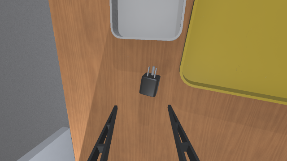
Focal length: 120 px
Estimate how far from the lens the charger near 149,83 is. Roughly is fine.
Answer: 8 inches.
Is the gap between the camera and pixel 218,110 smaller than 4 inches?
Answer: No.
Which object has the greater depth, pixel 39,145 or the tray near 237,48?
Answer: Pixel 39,145.
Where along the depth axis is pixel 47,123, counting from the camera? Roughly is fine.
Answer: 73 inches.
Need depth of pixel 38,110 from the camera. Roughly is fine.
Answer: 72 inches.
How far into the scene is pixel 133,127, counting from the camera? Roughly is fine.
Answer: 11 inches.
